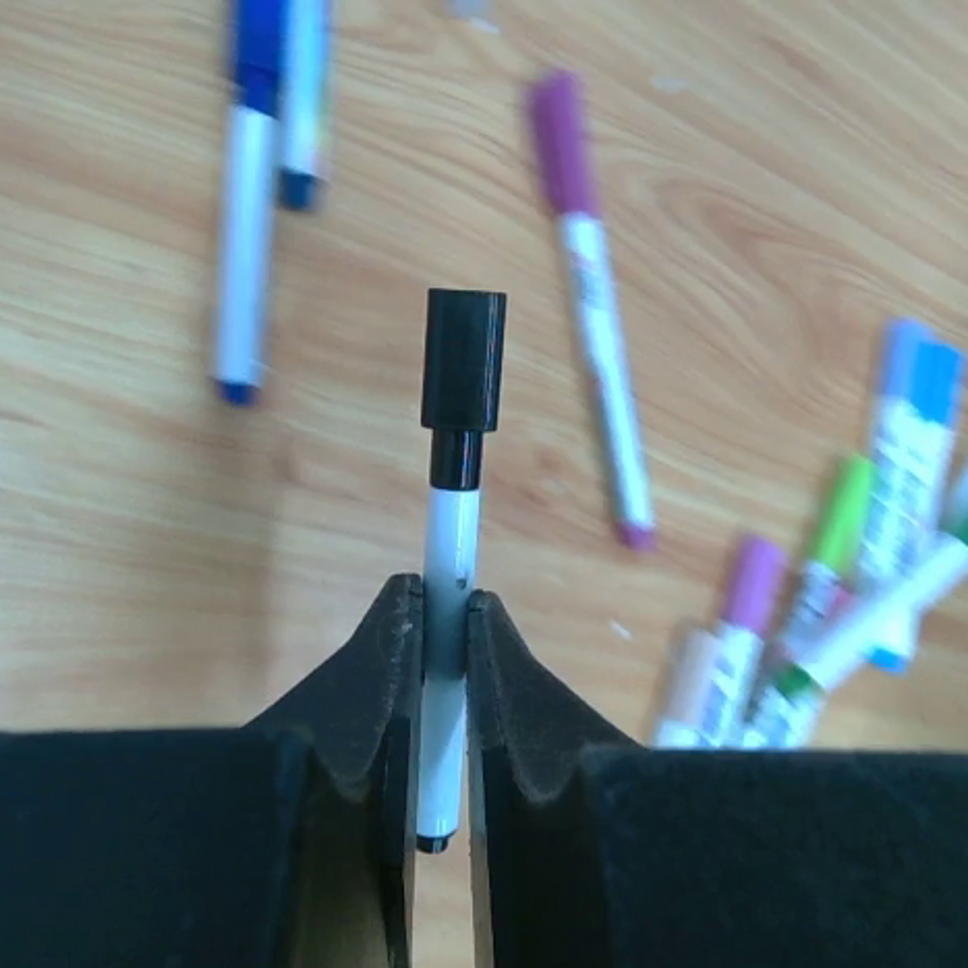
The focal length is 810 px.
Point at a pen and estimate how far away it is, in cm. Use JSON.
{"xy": [554, 102], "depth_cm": 23.1}
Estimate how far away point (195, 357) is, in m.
0.201
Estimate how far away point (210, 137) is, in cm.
20.1
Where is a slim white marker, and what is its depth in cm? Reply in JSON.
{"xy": [463, 351], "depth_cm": 13.1}
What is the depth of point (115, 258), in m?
0.193
